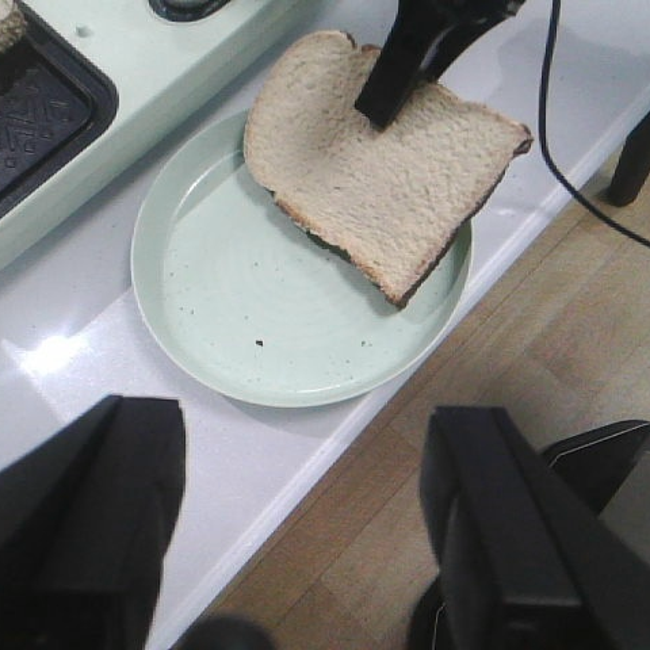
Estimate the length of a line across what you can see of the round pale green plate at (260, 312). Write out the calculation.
Physical span ≈ 17.4 cm
Opposite edges: (142, 208), (425, 349)
Span in the image = √((425 − 142)² + (349 − 208)²) = 316 px
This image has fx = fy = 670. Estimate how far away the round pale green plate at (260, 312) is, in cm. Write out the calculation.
Depth = focal length × physical span ÷ span in the image = 670 × 17.4 ÷ 316 = 36.9 cm
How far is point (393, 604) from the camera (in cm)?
96.8
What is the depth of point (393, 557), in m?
0.990
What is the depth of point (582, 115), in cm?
38.4
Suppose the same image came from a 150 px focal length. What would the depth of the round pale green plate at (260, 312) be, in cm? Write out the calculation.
Depth = focal length × physical span ÷ span in the image = 150 × 17.4 ÷ 316 = 8.3 cm
